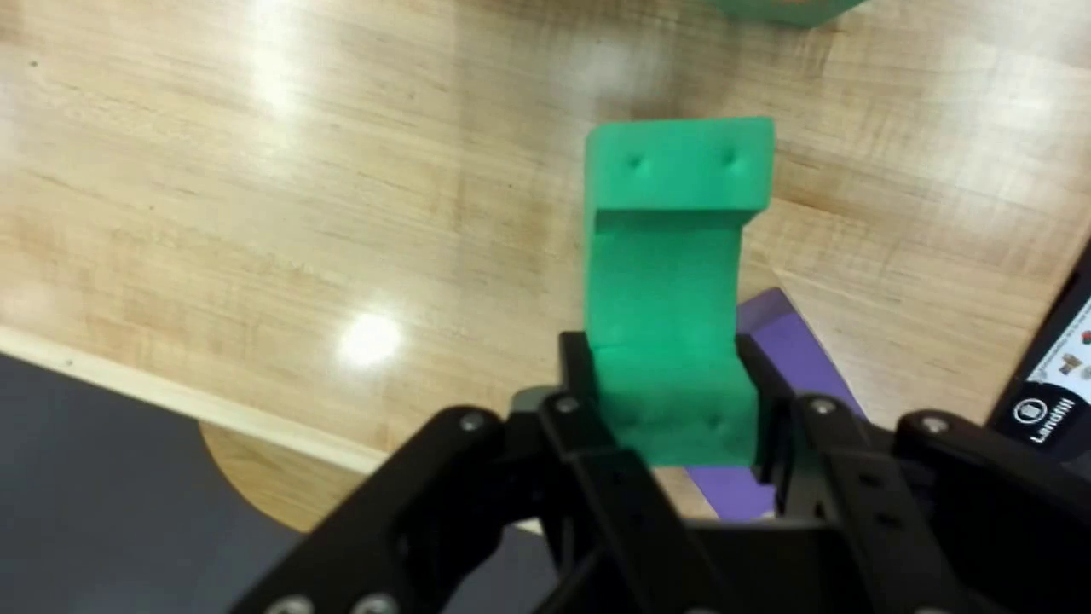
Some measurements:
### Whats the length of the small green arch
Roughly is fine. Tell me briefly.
8 centimetres or so.

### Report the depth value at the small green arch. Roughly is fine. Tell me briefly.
Maybe 15 centimetres.

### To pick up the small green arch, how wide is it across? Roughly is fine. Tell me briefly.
That'd be about 4 centimetres.

